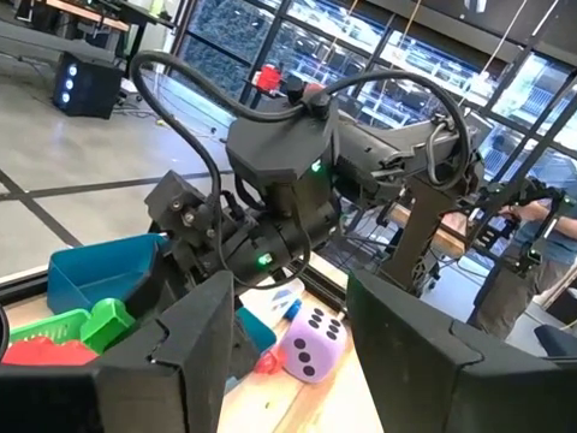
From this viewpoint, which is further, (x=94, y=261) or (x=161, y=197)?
(x=94, y=261)

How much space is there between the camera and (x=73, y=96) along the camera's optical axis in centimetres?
325.6

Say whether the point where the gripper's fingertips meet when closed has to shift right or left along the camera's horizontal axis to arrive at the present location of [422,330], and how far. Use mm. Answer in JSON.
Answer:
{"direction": "right", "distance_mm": 22}

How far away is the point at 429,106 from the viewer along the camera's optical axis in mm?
4366

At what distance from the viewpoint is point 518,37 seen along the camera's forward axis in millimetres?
4049

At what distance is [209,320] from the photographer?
0.240 ft

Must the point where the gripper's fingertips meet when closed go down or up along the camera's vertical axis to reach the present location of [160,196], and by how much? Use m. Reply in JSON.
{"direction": "up", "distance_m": 0.034}

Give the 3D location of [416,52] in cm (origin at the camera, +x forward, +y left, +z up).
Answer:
(436.3, -139.1, 179.5)

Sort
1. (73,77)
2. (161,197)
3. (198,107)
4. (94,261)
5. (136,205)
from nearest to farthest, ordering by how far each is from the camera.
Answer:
(161,197), (94,261), (136,205), (73,77), (198,107)

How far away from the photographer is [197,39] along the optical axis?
5214 millimetres

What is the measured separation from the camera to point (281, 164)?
23.6 centimetres

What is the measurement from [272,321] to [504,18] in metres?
4.59

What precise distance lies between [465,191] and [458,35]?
14.498 ft

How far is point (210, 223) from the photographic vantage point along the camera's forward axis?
10.65 inches

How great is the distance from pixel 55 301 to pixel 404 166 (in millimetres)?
416

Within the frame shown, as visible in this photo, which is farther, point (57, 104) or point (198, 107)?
point (198, 107)

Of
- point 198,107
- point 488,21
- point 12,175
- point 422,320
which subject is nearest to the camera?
point 422,320

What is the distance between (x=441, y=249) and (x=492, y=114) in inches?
117.89

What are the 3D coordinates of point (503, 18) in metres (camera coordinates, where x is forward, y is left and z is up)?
(4.063, -2.151, 1.991)

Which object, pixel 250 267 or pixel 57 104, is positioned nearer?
pixel 250 267

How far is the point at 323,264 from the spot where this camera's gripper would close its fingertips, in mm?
863

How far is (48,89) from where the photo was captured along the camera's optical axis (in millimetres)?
3602

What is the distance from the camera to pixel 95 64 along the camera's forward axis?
3.23 meters

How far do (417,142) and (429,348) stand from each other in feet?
1.17

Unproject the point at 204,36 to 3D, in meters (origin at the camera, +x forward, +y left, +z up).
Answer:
(5.172, 1.131, 2.418)

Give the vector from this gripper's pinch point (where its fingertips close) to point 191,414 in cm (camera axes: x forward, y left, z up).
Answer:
(-4.8, 1.8, -1.2)

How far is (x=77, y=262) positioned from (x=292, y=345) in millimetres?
311
